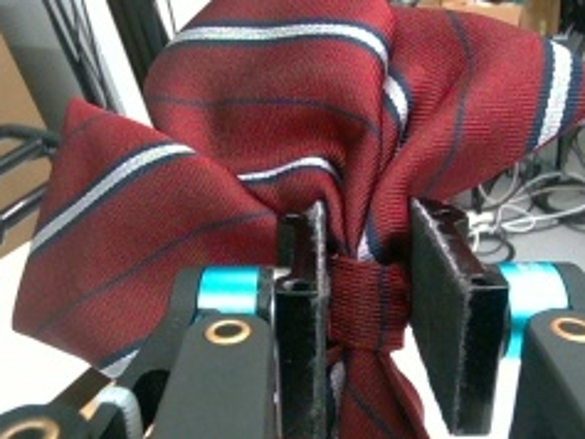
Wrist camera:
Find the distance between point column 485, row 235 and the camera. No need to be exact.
Roughly 142 cm
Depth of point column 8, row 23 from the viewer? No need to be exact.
Roughly 207 cm
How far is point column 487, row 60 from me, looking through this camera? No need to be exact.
Roughly 11 cm
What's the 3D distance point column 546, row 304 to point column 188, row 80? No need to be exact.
Roughly 10 cm
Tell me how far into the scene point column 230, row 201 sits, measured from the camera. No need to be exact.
Roughly 11 cm
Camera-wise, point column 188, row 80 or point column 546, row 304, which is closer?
Point column 546, row 304
